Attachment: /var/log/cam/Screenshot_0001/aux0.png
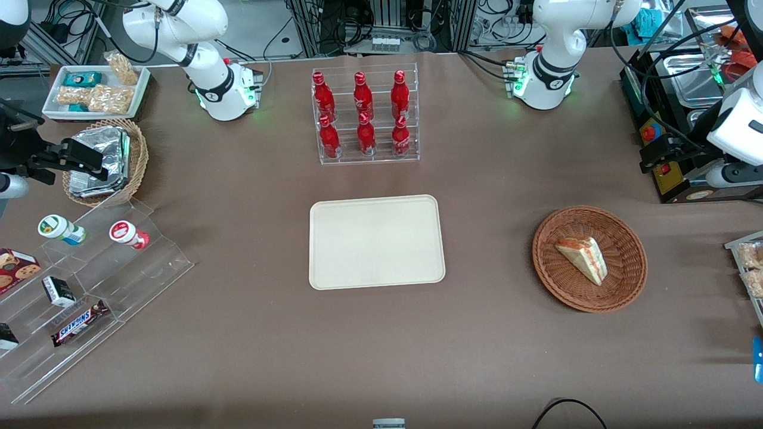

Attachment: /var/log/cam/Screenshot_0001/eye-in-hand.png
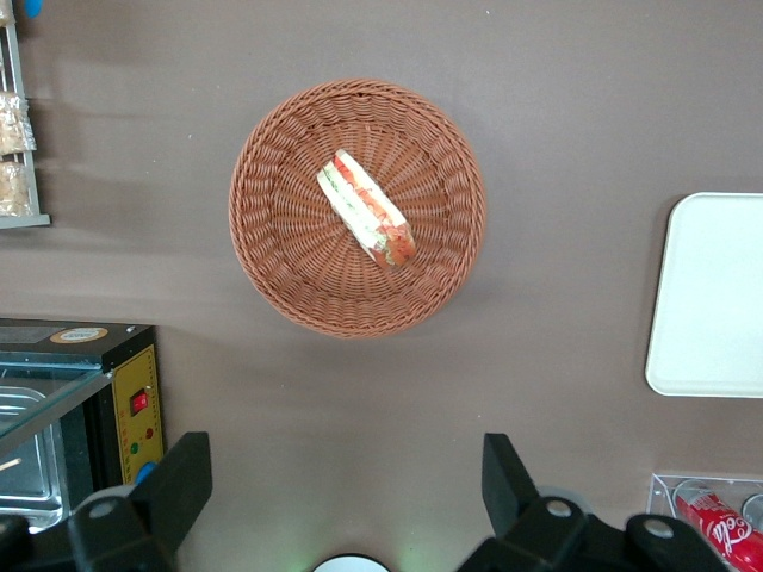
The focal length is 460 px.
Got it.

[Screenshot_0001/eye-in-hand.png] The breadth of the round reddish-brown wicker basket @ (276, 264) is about 29 centimetres.
